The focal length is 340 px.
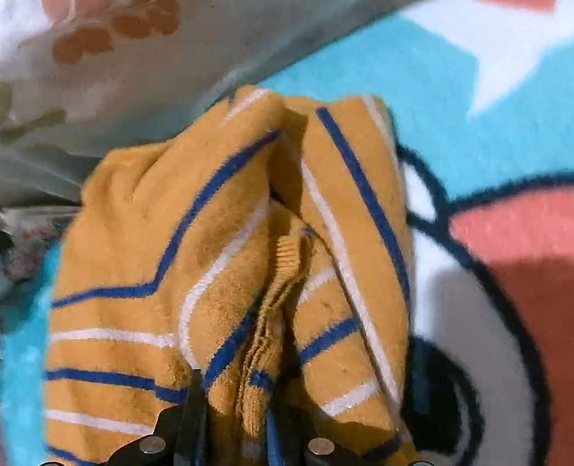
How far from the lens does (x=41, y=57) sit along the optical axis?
0.454ft

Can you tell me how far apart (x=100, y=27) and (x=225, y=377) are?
0.177 metres

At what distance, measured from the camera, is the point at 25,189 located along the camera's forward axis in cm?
32.6

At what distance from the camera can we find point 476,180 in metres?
0.129

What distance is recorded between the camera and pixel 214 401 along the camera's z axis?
0.292 ft

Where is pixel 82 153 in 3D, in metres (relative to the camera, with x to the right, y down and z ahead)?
(-0.174, -0.077, 0.254)

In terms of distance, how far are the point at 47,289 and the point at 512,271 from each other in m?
0.470

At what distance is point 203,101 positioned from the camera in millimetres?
219

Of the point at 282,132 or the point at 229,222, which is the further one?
the point at 282,132

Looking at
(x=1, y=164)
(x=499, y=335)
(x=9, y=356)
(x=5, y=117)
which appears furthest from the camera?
(x=9, y=356)

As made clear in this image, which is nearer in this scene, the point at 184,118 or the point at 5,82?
the point at 5,82

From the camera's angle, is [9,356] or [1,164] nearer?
[1,164]

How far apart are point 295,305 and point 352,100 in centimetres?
10.4

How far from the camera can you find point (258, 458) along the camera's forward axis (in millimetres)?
85

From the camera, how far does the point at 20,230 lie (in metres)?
0.326

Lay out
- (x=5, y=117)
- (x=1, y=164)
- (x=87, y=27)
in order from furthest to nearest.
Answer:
(x=1, y=164) > (x=5, y=117) > (x=87, y=27)

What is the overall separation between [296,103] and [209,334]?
5.05 inches

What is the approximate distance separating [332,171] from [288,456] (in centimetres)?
11.3

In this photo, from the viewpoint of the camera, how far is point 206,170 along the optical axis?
0.128 meters

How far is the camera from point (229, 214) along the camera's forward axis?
4.65 inches

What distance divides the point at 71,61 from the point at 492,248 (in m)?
0.230

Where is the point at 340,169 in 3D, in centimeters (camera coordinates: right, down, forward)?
(2.4, -2.8, 14.5)

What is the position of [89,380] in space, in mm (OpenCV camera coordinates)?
(-96, 70, 133)
